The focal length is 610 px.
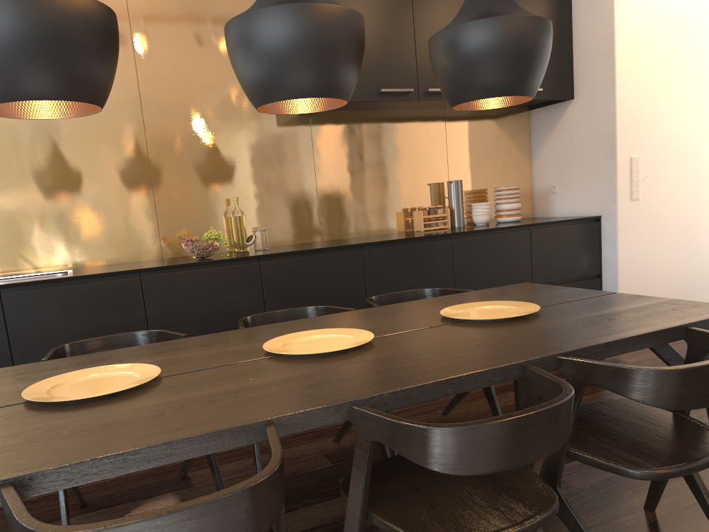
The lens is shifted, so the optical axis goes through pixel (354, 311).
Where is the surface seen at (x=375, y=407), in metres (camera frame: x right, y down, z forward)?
(0.05, 0.22, 1.40)

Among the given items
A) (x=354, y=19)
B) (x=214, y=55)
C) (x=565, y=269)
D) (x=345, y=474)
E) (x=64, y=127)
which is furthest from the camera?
(x=565, y=269)

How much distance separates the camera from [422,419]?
3146 millimetres

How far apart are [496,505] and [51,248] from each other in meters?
3.09

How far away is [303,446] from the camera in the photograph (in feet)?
9.60

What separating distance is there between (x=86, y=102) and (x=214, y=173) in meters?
2.43

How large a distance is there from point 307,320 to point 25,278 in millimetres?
1857

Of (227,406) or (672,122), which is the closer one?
(227,406)

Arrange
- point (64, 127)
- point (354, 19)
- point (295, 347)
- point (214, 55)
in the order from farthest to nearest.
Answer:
point (214, 55) > point (64, 127) > point (295, 347) > point (354, 19)

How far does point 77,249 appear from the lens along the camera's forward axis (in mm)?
3614

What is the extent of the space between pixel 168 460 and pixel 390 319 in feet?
3.96

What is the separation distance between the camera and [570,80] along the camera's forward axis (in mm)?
4397

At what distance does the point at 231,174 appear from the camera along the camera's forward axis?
3.94 m

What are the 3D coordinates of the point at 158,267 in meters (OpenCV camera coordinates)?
(-1.00, -0.23, 3.14)

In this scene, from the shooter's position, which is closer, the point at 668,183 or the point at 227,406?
the point at 227,406

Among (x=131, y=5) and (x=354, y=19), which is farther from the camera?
(x=131, y=5)

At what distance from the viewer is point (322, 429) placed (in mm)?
3132

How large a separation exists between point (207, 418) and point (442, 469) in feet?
1.70

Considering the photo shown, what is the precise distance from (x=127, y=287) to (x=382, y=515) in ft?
7.07

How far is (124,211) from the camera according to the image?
3.70 m

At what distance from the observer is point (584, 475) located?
238cm

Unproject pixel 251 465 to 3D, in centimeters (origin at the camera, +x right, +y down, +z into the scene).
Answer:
(-46, 69, 276)

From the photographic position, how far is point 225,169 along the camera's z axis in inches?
154
